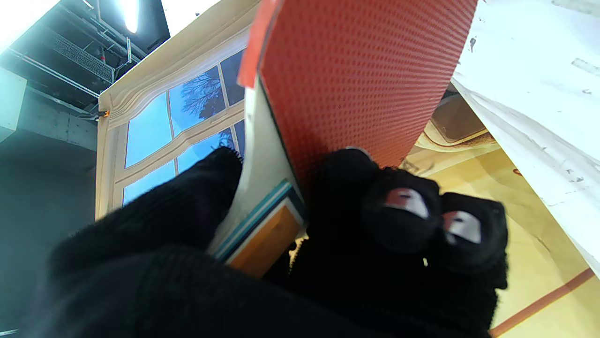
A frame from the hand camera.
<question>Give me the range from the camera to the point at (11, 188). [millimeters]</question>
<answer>About 2071 mm from the camera.</answer>
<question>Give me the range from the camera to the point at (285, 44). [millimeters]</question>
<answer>About 69 mm from the camera.</answer>
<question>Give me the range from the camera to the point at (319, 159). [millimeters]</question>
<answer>About 96 mm from the camera.</answer>
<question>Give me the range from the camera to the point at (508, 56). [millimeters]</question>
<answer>About 296 mm from the camera.</answer>
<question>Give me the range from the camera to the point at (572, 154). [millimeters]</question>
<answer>About 272 mm from the camera.</answer>
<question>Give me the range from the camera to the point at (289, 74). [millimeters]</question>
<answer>About 73 mm from the camera.</answer>
